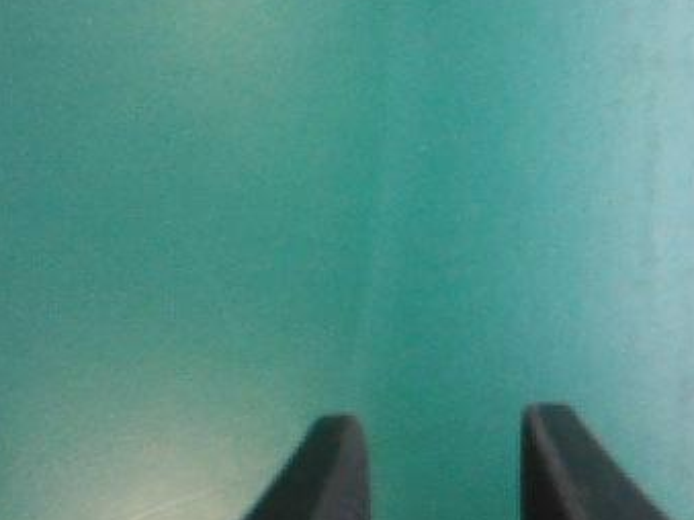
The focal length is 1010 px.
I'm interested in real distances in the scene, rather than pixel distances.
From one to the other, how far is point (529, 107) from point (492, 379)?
0.233 ft

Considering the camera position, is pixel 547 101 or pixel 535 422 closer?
pixel 535 422

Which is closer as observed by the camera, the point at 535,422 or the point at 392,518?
the point at 535,422

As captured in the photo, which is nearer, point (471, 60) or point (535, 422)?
point (535, 422)

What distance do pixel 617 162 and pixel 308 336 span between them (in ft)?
0.296

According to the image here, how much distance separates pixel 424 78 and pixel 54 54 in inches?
4.16

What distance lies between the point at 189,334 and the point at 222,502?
43mm

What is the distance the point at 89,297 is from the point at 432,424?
0.097 meters

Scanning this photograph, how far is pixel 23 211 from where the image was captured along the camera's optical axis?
11.15 inches

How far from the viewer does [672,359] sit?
0.786 ft

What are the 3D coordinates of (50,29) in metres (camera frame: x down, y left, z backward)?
(-0.065, 0.083, -0.293)

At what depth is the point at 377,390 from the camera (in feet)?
0.832

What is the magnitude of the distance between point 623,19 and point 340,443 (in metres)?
0.186

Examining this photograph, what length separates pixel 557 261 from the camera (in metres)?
0.250

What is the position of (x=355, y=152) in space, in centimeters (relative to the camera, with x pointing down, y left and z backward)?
(-2.8, -0.2, -26.7)

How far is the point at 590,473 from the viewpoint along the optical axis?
9.7cm

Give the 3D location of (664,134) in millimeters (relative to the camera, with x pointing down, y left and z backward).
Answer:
(-32, -80, -250)

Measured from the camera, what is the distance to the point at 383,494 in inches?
9.78

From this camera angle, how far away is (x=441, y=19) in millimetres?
269

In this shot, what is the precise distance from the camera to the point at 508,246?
25.3 centimetres

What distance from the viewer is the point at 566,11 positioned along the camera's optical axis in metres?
0.262
